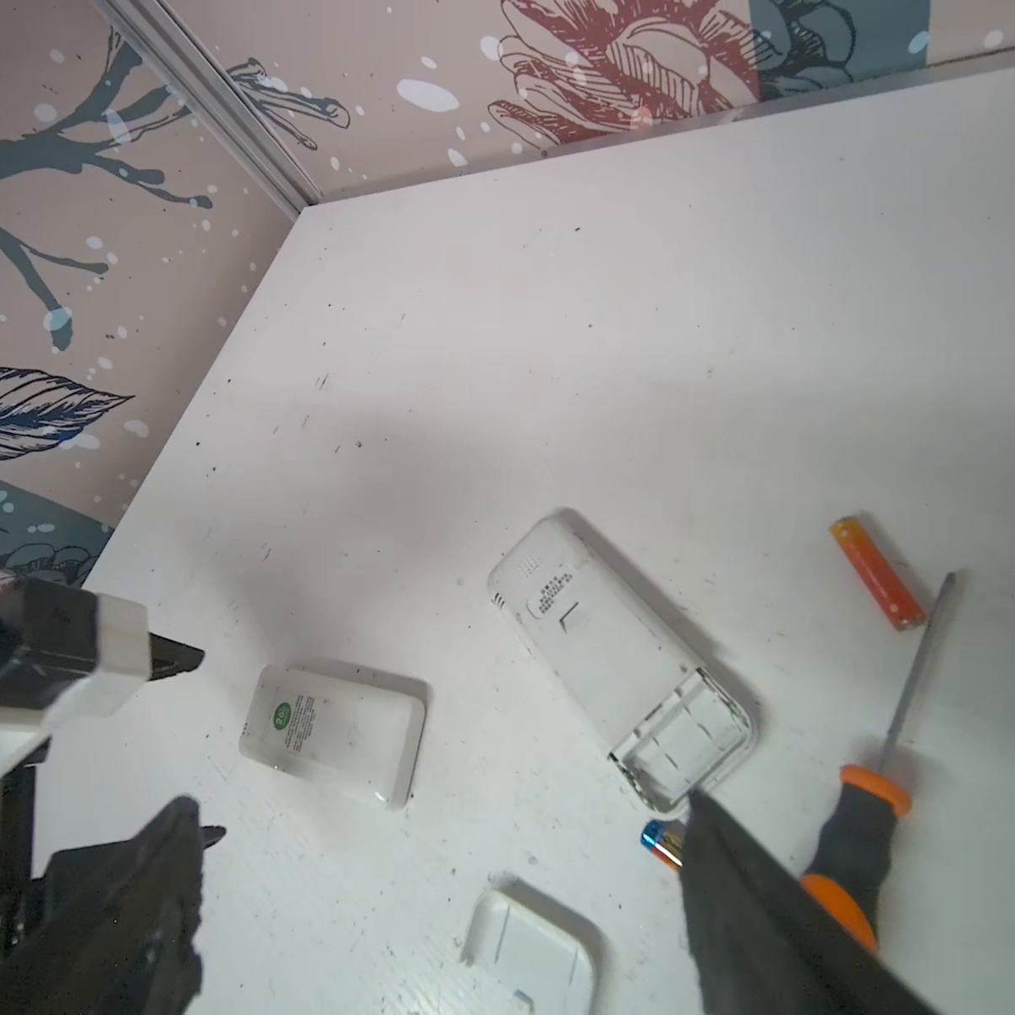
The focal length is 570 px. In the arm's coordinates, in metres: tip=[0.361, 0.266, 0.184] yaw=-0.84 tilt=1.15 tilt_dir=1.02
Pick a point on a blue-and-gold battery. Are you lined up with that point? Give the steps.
Blue-and-gold battery: pixel (662, 840)
Where the gripper would land, going straight down: (683, 870)
Gap right in the picture ~ -0.003 m
Gap up in the picture ~ 0.008 m
Picture right, in the arm's axes = (cos(yaw), sin(yaw)) = (cos(-0.84), sin(-0.84)) = (0.667, -0.745)
Picture up, in the arm's axes = (-sin(yaw), cos(yaw)) = (0.745, 0.667)
Move = gap right * picture right + gap up * picture up = -0.003 * (0.667, -0.745) + 0.008 * (0.745, 0.667) = (0.004, 0.008) m
Target = tip + move = (0.361, 0.266) + (0.004, 0.008) = (0.365, 0.274) m
Distance to move = sqrt(0.004**2 + 0.008**2) = 0.009 m
Lined up (within 0.02 m)? 0.009 < 0.02, so yes
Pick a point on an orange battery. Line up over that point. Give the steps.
Orange battery: pixel (899, 607)
Where the gripper would land, going straight down: (683, 870)
Gap right in the picture ~ 0.095 m
Gap up in the picture ~ 0.072 m
Picture right, in the arm's axes = (cos(yaw), sin(yaw)) = (cos(-0.84), sin(-0.84)) = (0.667, -0.745)
Picture up, in the arm's axes = (-sin(yaw), cos(yaw)) = (0.745, 0.667)
Move = gap right * picture right + gap up * picture up = 0.095 * (0.667, -0.745) + 0.072 * (0.745, 0.667) = (0.117, -0.023) m
Target = tip + move = (0.361, 0.266) + (0.117, -0.023) = (0.478, 0.243) m
Distance to move = sqrt(0.117**2 + (-0.023)**2) = 0.119 m
Lined up already (within 0.02 m)? 0.119 >= 0.02, so no
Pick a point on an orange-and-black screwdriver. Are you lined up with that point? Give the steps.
Orange-and-black screwdriver: pixel (848, 869)
Where the gripper would land, going straight down: (683, 870)
Gap right in the picture ~ 0.053 m
Gap up in the picture ~ -0.002 m
Picture right, in the arm's axes = (cos(yaw), sin(yaw)) = (cos(-0.84), sin(-0.84)) = (0.667, -0.745)
Picture up, in the arm's axes = (-sin(yaw), cos(yaw)) = (0.745, 0.667)
Move = gap right * picture right + gap up * picture up = 0.053 * (0.667, -0.745) + (-0.002) * (0.745, 0.667) = (0.034, -0.041) m
Target = tip + move = (0.361, 0.266) + (0.034, -0.041) = (0.395, 0.225) m
Distance to move = sqrt(0.034**2 + (-0.041)**2) = 0.053 m
Lined up (within 0.02 m)? 0.053 >= 0.02, so no
